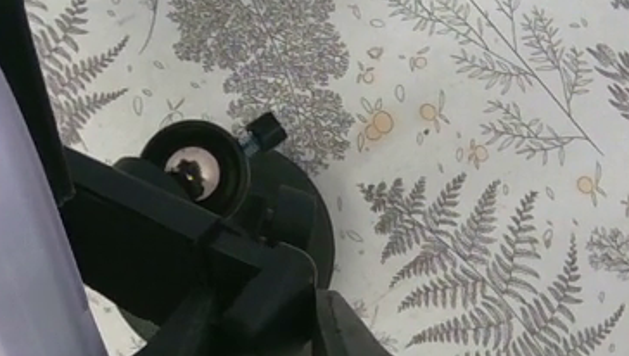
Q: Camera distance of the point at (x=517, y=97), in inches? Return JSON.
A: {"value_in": 15.6}
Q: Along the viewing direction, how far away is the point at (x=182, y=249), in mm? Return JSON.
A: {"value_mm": 142}
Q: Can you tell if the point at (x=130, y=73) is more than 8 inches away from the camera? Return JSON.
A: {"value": true}
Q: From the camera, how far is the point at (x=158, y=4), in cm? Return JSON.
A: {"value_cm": 39.0}
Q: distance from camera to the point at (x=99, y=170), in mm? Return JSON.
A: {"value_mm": 151}
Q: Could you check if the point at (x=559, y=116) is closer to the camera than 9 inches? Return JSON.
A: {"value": false}
